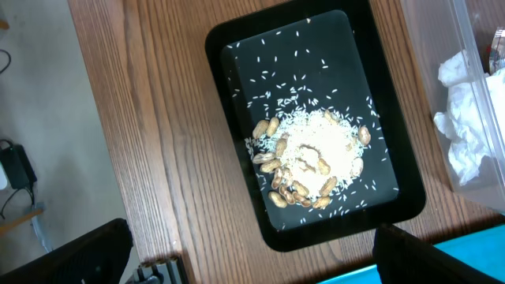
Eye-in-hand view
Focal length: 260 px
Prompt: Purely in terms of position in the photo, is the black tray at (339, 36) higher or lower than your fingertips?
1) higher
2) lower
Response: 1

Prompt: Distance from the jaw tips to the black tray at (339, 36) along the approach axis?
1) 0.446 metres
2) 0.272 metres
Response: 2

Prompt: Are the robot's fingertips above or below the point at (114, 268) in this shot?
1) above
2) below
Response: 1

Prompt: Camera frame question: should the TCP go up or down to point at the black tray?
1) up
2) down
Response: 1

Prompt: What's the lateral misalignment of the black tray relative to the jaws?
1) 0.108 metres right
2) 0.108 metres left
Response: 1

